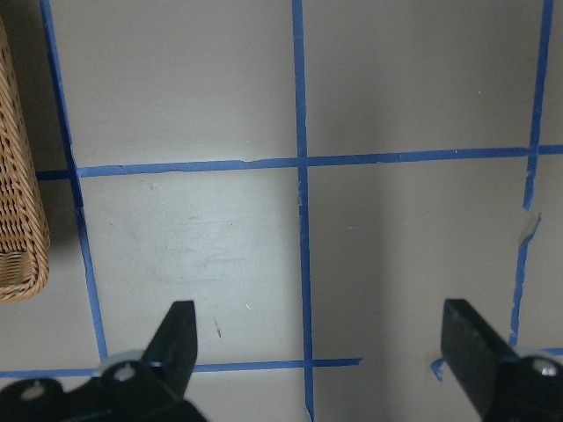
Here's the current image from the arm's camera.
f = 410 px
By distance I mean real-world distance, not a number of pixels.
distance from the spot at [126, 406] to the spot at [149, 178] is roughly 36.4 cm
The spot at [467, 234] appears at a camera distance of 43.9 cm.
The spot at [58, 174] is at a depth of 42.4 cm.
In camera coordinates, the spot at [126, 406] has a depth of 8.6 cm.
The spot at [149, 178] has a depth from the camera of 42.5 cm.
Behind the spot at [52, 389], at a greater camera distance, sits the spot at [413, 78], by 32.0 cm.
